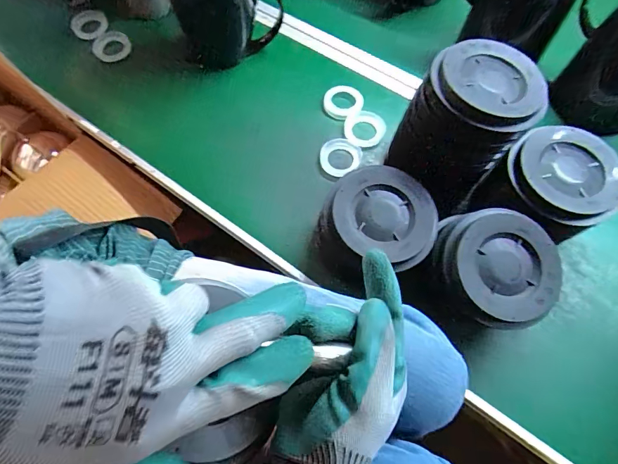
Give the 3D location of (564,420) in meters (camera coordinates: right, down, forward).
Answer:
(0.288, 0.213, 0.462)

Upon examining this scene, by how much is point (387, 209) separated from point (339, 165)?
0.503ft

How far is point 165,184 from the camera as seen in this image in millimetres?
535

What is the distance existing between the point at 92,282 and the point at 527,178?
0.44 meters

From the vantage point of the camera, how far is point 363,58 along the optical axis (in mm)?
649

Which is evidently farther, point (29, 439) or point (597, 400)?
point (597, 400)

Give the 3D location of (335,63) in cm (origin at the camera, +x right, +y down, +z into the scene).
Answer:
(4.2, -27.8, 64.9)

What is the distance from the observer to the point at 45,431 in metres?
0.14

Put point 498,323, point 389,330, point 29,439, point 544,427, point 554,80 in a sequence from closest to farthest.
point 29,439
point 389,330
point 498,323
point 544,427
point 554,80

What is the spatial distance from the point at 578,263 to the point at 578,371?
127 mm

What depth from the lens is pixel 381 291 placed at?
10.68 inches

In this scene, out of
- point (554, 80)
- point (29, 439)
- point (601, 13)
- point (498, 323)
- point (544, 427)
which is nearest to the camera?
point (29, 439)

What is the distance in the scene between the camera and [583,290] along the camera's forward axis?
0.49m

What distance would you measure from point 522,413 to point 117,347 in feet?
1.55

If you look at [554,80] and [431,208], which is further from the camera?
[554,80]

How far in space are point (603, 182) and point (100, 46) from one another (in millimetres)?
743

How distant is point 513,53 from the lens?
43.7 cm

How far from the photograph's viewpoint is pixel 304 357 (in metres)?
0.21

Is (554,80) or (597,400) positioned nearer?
(597,400)

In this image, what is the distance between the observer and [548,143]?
1.507 feet

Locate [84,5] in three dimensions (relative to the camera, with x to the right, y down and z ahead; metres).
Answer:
(-0.402, -0.404, 0.681)

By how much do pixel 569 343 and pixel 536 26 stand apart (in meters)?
0.44

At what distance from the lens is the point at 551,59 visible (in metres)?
0.61
